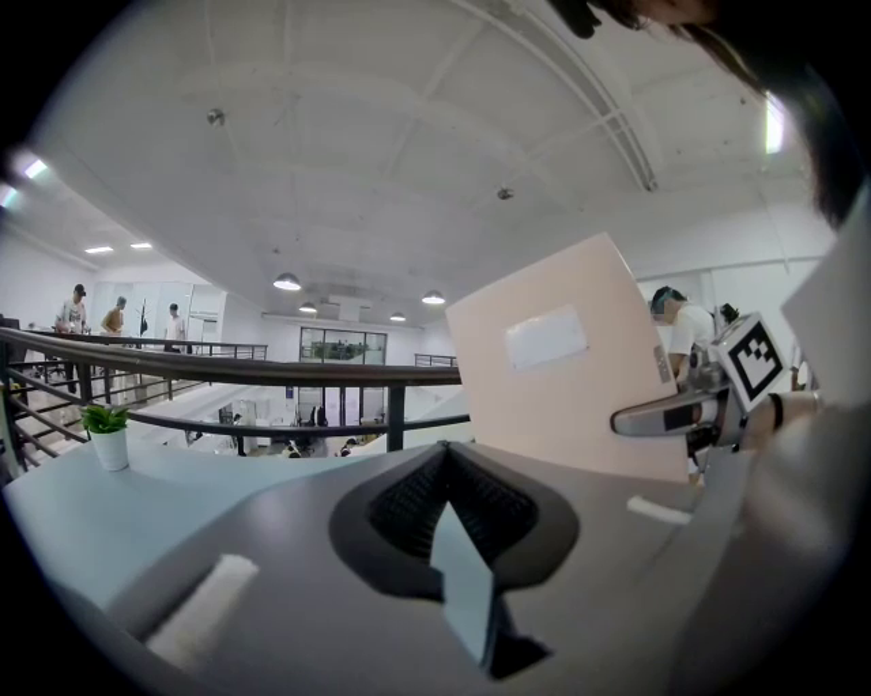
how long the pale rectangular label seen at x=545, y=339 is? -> Estimated 9.2 cm.
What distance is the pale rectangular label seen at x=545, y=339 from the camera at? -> 22.6 cm, roughly.
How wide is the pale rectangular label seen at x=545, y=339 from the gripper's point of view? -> Looks like 5.5 cm.
